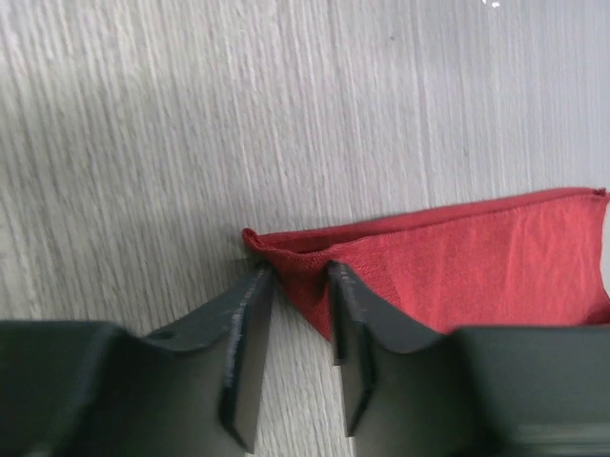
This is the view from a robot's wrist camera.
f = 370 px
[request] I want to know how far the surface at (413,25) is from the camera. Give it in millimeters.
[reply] It's roughly 212 mm from the lens.
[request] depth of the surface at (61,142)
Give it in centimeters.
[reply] Depth: 11.0 cm.
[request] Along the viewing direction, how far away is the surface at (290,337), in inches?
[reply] 6.5 in or so.
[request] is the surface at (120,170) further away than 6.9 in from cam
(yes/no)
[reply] No
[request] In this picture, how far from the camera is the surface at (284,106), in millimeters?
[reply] 159 mm or so.
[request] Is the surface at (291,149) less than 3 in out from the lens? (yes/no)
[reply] No
